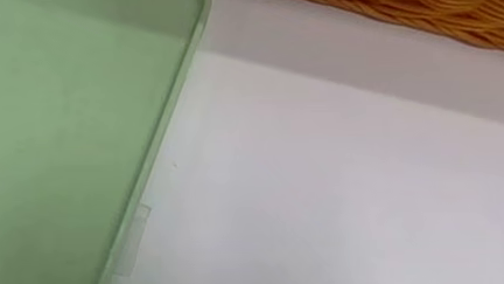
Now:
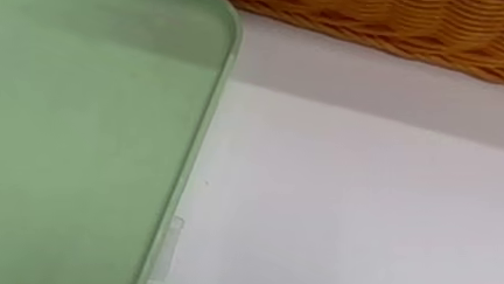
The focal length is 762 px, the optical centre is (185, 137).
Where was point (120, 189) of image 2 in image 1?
[82, 176]
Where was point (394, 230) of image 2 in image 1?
[376, 213]
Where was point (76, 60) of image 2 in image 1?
[32, 32]
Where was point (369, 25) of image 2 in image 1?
out of view
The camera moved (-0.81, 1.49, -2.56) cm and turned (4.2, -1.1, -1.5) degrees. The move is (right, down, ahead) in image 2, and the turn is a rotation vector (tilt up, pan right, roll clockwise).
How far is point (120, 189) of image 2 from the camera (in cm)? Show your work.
In image 1: (82, 176)
Lens distortion: small
Corrected for the turn = (82, 176) rotated by (-4.2, 1.1, 1.5) degrees = (95, 230)
Parallax in y = 230 - 189 = 41 px
Pixels from centre = 230 - 137 = 93 px
Depth = (focal length * move down - pixels from centre * move ahead) / parallax = (762 * 1.49 - 93 * (-2.56)) / 41 = (1135.38 - (-238.08)) / 41 = 1373.46 / 41 = 33.5 cm
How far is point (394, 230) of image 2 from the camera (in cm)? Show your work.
In image 1: (376, 213)
Lens distortion: small
Corrected for the turn = (376, 213) rotated by (-4.2, 1.1, 1.5) degrees = (391, 276)
Parallax in y = 276 - 230 = 46 px
Pixels from centre = 276 - 137 = 139 px
Depth = (focal length * move down - pixels from centre * move ahead) / parallax = (762 * 1.49 - 139 * (-2.56)) / 46 = (1135.38 - (-355.84)) / 46 = 1491.22 / 46 = 32.4 cm
